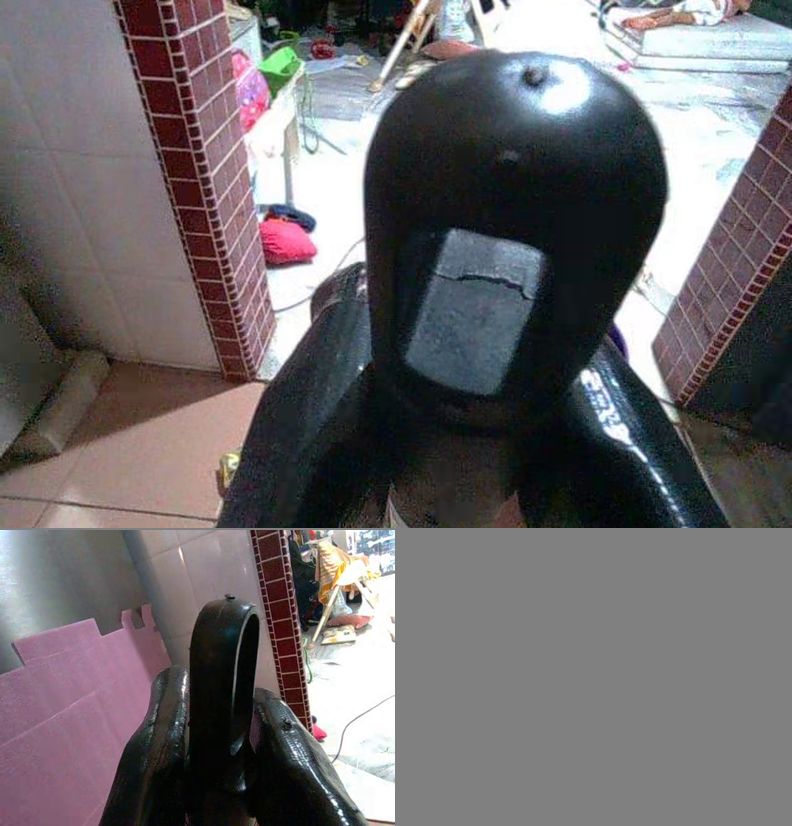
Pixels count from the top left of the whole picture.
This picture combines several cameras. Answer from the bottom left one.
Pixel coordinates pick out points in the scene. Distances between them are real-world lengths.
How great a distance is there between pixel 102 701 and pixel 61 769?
13.5 centimetres

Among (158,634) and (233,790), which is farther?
(158,634)

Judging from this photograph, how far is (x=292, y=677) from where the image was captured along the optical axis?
27.97 inches

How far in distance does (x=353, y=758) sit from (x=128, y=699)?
99.8 centimetres

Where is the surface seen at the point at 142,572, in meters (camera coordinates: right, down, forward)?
(-0.166, -0.307, 0.741)

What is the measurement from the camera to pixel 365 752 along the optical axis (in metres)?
1.07

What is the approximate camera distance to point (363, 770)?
0.99m

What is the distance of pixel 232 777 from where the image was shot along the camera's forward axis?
0.06 metres

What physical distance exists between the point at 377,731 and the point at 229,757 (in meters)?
1.37

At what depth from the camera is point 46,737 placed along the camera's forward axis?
14.29 inches

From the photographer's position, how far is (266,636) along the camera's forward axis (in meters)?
0.69

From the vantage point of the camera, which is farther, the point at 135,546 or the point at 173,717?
the point at 135,546

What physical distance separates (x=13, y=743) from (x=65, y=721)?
7.6 cm

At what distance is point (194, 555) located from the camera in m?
0.66

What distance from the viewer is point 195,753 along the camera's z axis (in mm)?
64

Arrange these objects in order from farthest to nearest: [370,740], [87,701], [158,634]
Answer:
1. [370,740]
2. [158,634]
3. [87,701]

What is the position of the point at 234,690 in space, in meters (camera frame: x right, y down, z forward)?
(0.008, 0.003, 0.060)
